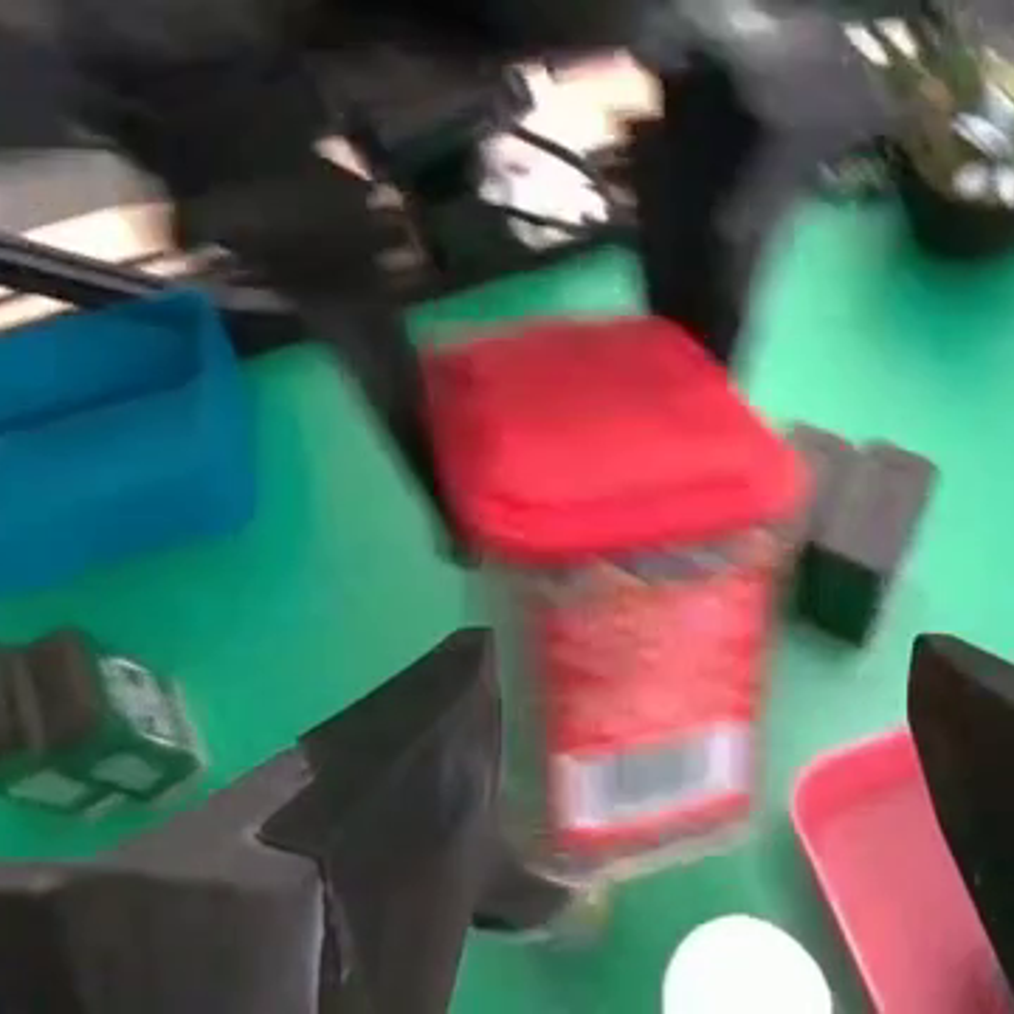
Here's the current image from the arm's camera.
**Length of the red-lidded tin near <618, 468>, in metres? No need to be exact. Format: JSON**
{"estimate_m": 0.09}

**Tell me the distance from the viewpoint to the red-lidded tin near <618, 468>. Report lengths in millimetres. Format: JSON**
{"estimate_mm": 128}

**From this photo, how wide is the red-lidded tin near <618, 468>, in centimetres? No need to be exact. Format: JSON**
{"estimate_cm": 4}

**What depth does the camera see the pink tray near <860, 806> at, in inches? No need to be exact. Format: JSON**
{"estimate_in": 15}

